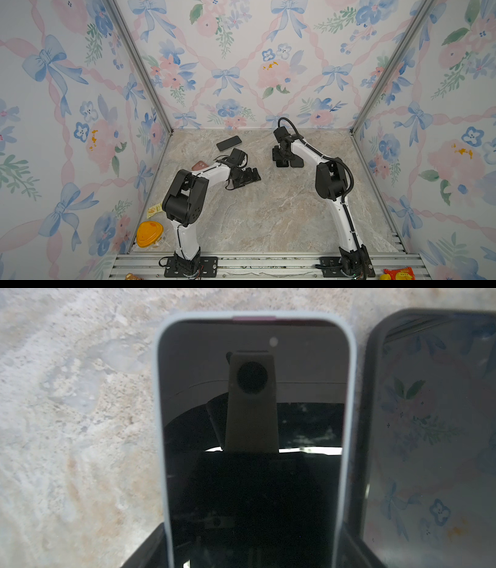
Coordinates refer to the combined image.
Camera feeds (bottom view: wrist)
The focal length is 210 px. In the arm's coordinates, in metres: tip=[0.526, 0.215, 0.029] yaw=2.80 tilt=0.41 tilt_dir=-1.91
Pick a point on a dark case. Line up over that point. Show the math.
Dark case: pixel (455, 456)
Going straight down, the gripper lands at: (249, 523)
Error right in the image ≈ 0.089 m
Error up in the image ≈ 0.035 m
Image right, in the arm's axes = (cos(yaw), sin(yaw)) = (cos(2.80), sin(2.80)) = (-0.942, 0.335)
Image up, in the arm's axes = (-sin(yaw), cos(yaw)) = (-0.335, -0.942)
Move = error right × image right + error up × image up = 0.089 × (-0.942, 0.335) + 0.035 × (-0.335, -0.942) = (-0.096, -0.003) m
Goal = tip + move = (0.526, 0.215) + (-0.096, -0.003) = (0.430, 0.212) m
Length of the move = √((-0.096)² + (-0.003)²) = 0.096 m
Lined up already (within 0.02 m)? 0.096 ≥ 0.02, so no
